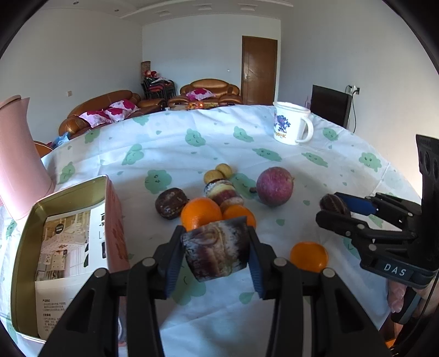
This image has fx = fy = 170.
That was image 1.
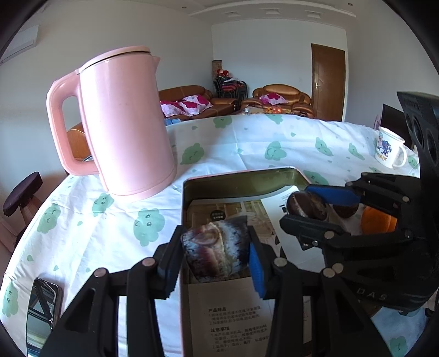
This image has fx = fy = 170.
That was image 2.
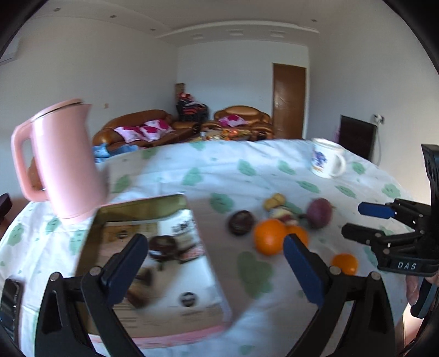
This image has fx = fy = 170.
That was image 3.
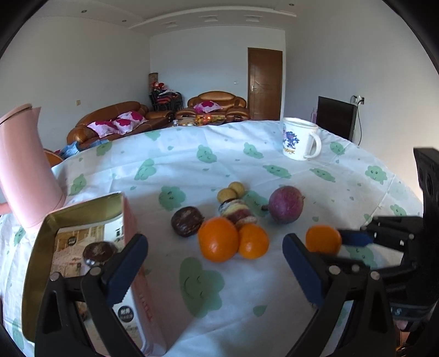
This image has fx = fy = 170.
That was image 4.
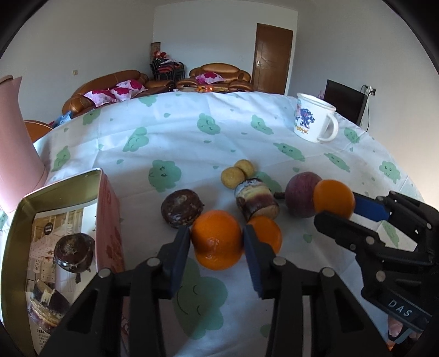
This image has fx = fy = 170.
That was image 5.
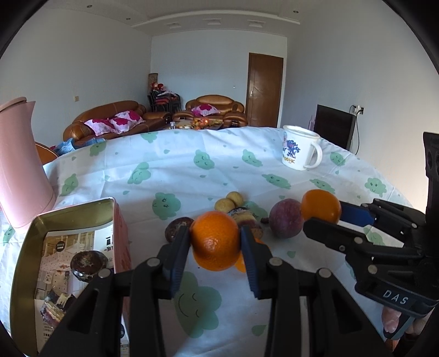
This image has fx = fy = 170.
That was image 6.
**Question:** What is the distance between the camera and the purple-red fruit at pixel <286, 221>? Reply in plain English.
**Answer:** Roughly 7.0 in from the viewpoint.

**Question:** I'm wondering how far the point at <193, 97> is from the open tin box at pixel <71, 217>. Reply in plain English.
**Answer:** roughly 173.1 in

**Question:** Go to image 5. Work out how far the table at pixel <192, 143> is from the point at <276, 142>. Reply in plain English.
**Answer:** About 6.3 in, straight-line.

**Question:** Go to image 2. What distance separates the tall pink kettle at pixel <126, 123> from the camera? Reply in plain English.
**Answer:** Roughly 7.5 in.

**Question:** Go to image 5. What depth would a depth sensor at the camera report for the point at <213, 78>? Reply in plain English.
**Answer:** Depth: 110.6 in.

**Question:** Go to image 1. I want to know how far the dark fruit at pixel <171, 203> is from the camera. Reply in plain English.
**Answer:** The camera is 7.3 in from the dark fruit at pixel <171, 203>.

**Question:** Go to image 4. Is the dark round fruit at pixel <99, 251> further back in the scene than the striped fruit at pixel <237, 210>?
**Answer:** nope

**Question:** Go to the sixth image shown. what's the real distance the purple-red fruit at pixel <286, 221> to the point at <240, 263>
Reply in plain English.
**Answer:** My estimate is 2.9 in.

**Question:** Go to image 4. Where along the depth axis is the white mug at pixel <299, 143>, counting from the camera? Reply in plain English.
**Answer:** Its depth is about 14.3 in.

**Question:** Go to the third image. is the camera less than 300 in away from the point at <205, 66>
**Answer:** yep

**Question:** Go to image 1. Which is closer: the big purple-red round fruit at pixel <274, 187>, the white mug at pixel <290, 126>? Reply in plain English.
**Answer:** The big purple-red round fruit sits closer.

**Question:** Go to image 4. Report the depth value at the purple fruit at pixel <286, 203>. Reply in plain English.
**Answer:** About 7.5 in from the camera.

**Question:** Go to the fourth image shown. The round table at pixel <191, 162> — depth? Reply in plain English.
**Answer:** 14.6 in from the camera.

